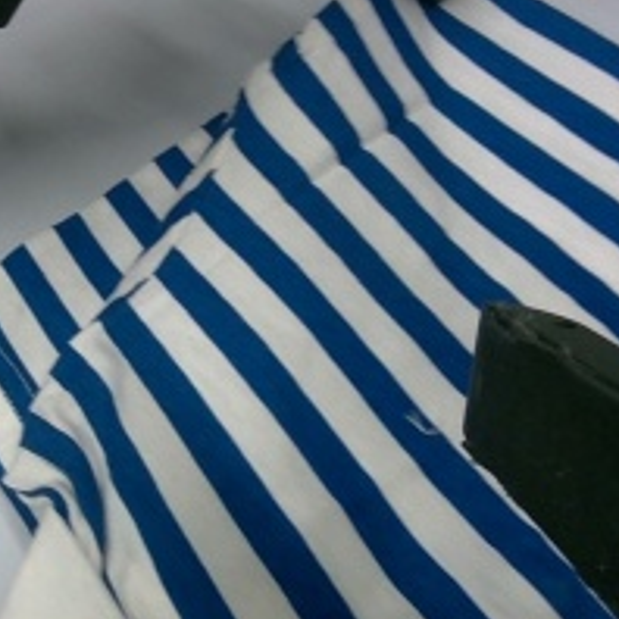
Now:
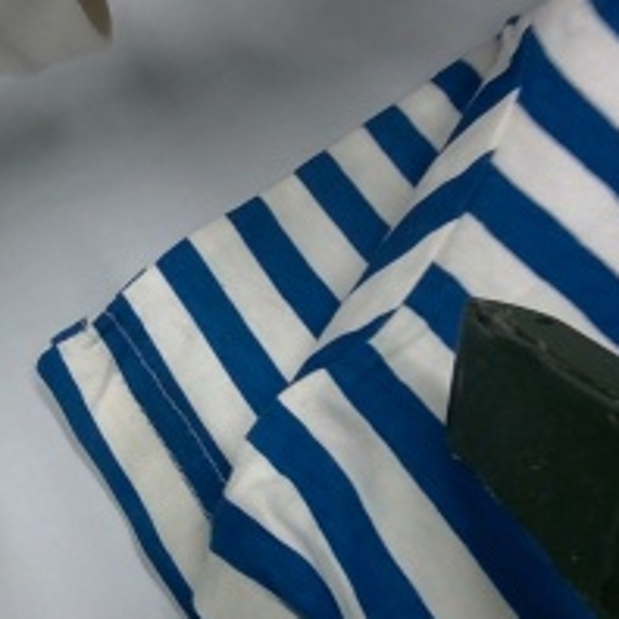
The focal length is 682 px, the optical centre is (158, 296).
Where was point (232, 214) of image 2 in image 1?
[58, 226]
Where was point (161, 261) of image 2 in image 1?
[4, 261]
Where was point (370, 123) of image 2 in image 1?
[158, 158]
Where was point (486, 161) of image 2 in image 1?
[209, 176]
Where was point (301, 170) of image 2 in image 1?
[109, 193]
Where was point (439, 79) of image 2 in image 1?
[207, 125]
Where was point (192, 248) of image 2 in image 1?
[26, 250]
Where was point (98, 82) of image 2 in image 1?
out of view
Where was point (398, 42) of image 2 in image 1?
[181, 98]
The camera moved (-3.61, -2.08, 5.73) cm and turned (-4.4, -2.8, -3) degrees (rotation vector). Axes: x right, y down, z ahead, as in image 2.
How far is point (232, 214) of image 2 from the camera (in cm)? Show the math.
In image 1: (58, 226)
Lens distortion: small
Without the rotation = (58, 226) rotated by (4.4, 2.8, 3) degrees = (96, 169)
Disparity in x = 96 - 232 = -136 px
Pixels from centre = 96 - 158 = -62 px
Depth = (focal length * move right - pixels from centre * move ahead) / disparity = (682 * (-3.61) - (-62) * 5.73) / (-136) = (-2462.02 - (-355.26)) / (-136) = -2106.76 / (-136) = 15.5 cm
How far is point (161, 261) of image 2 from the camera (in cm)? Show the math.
In image 1: (4, 261)
Lens distortion: small
Without the rotation = (4, 261) rotated by (4.4, 2.8, 3) degrees = (41, 202)
Disparity in x = 41 - 161 = -120 px
Pixels from centre = 41 - 158 = -117 px
Depth = (focal length * move right - pixels from centre * move ahead) / disparity = (682 * (-3.61) - (-117) * 5.73) / (-120) = (-2462.02 - (-670.41)) / (-120) = -1791.61 / (-120) = 14.9 cm
